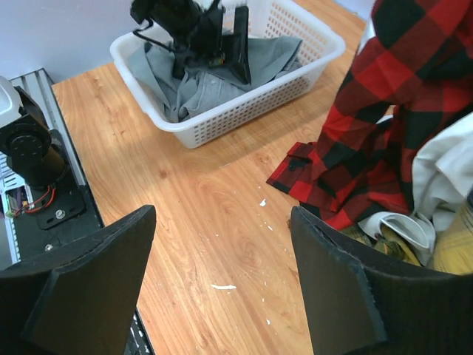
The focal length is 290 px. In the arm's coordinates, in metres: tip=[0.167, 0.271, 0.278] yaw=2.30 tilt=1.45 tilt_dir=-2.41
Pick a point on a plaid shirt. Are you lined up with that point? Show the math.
Plaid shirt: at (350, 175)
Spot straight below the gripper: (236, 303)
Error right in the image ≈ 0.161 m
Error up in the image ≈ 0.153 m
Image right, in the arm's axes = (cos(yaw), sin(yaw)) = (cos(2.30), sin(2.30)) = (-0.666, 0.746)
Image up, in the arm's axes = (-sin(yaw), cos(yaw)) = (-0.746, -0.666)
Move = error right × image right + error up × image up = 0.161 × (-0.666, 0.746) + 0.153 × (-0.746, -0.666) = (-0.221, 0.018) m
Goal = tip + move = (0.167, 0.271) + (-0.221, 0.018) = (-0.054, 0.289) m
Length of the move = √((-0.221)² + 0.018²) = 0.222 m
Lined up (within 0.02 m)? 0.222 ≥ 0.02, so no
